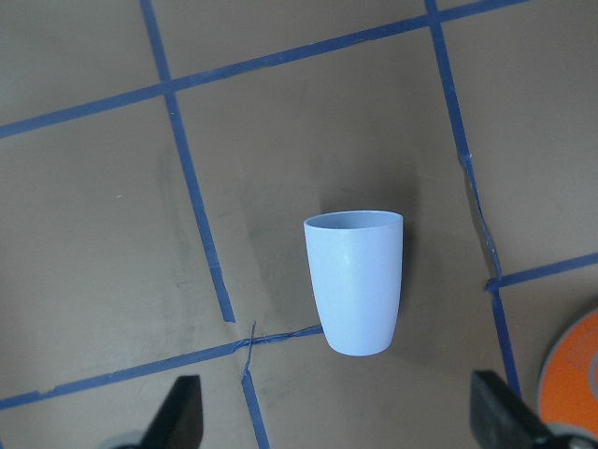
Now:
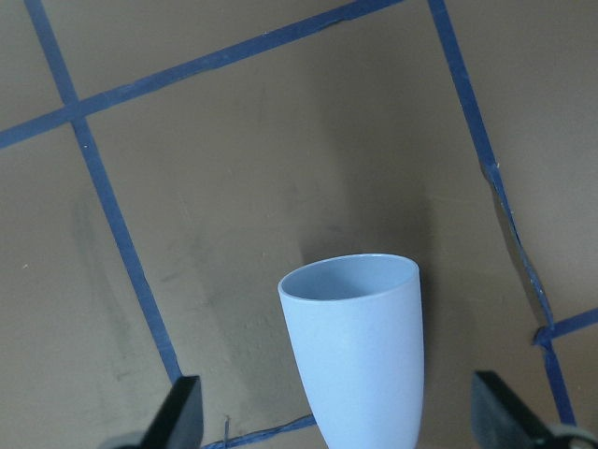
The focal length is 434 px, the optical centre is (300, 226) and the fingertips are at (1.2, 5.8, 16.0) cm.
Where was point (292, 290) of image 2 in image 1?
[314, 224]
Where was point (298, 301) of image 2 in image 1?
[318, 229]
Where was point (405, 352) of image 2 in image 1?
[388, 271]
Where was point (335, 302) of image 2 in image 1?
[343, 230]
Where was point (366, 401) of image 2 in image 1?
[359, 302]
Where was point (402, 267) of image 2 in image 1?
[391, 216]
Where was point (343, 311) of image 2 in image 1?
[348, 237]
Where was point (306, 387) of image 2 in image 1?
[316, 294]
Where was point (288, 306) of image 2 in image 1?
[310, 233]
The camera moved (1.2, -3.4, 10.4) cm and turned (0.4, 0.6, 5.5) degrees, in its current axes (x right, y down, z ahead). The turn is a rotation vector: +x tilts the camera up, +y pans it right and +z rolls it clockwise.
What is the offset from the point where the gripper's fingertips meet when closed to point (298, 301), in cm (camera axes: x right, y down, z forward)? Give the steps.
Same point in image 1: (318, 229)
Lens distortion: small
With the camera's turn undone = (318, 229) rotated by (-0.4, -0.6, -5.5) degrees = (314, 231)
Shift in y = 231 - 301 = -70 px
Pixels from centre = 231 - 226 = 5 px
Depth = (focal length * move down - pixels from centre * move ahead) / shift = (434 * (-3.4) - 5 * 10.4) / (-70) = (-1475.6 - 52) / (-70) = -1527.6 / (-70) = 21.8 cm
Right of the camera = (x - centre x) * depth / focal length = (298 - 300) * 21.8 / 434 = -0.1 cm
Down from the camera = (y - centre y) * depth / focal length = (301 - 226) * 21.8 / 434 = 3.8 cm
From the fingertips = (right, down, depth) - fingertips = (-0.1, 3.8, 21.8) - (1.2, 5.8, 16.0) = (-1.3, -2.0, 5.8) cm
Would the fingertips close on that exact spot? no
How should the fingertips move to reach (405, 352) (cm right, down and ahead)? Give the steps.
Same point in image 1: (388, 271)
Lens distortion: small
With the camera's turn undone = (388, 271) rotated by (-0.4, -0.6, -5.5) degrees = (387, 266)
Shift in y = 266 - 352 = -86 px
Pixels from centre = 266 - 226 = 40 px
Depth = (focal length * move down - pixels from centre * move ahead) / shift = (434 * (-3.4) - 40 * 10.4) / (-86) = (-1475.6 - 416) / (-86) = -1891.6 / (-86) = 22.0 cm
Right of the camera = (x - centre x) * depth / focal length = (405 - 300) * 22.0 / 434 = 5.3 cm
Down from the camera = (y - centre y) * depth / focal length = (352 - 226) * 22.0 / 434 = 6.4 cm
From the fingertips = (right, down, depth) - fingertips = (5.3, 6.4, 22.0) - (1.2, 5.8, 16.0) = (4.1, 0.6, 6.0) cm
Would the fingertips close on that exact spot? no
